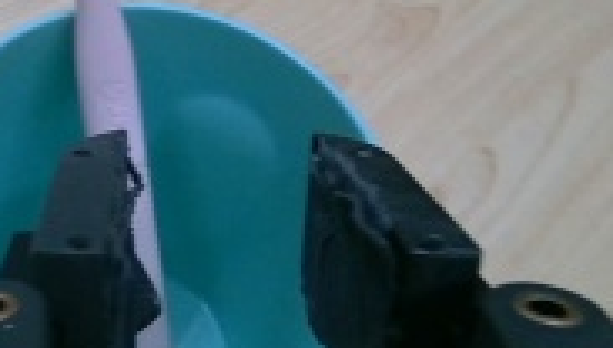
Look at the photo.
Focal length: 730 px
Q: Figure out whether the surface at 433,168 or the teal cup seen at 242,118 is nearer the camera. Answer in a sentence.
A: Between the teal cup seen at 242,118 and the surface at 433,168, the one more in the foreground is the teal cup seen at 242,118.
Q: So is the surface at 68,336 further from the camera than 0.04 m, would you say?
A: yes
Q: Compare the surface at 350,85 with the surface at 232,28: which one is closer to the camera? Answer in a sentence.
A: Between the surface at 350,85 and the surface at 232,28, the lens is nearest to the surface at 232,28.
Q: Work out how far the surface at 269,255 is from the camera's viewpoint. Answer in a sentence.
A: From the lens, the surface at 269,255 is about 0.189 m away.
Q: Of the two, the surface at 122,108 and the surface at 517,85, which is closest to the camera? Answer in a sentence.
A: Depth-wise, of the surface at 122,108 and the surface at 517,85, the nearer is the surface at 122,108.
Q: Tell me how far it is between the surface at 517,85 and the teal cup seen at 242,118. Answer in a sentence.
A: The distance of the surface at 517,85 from the teal cup seen at 242,118 is about 0.196 m.
Q: how far apart the surface at 433,168 and the surface at 232,28
Answer in a sentence.
A: The distance from the surface at 433,168 to the surface at 232,28 is 0.152 m.
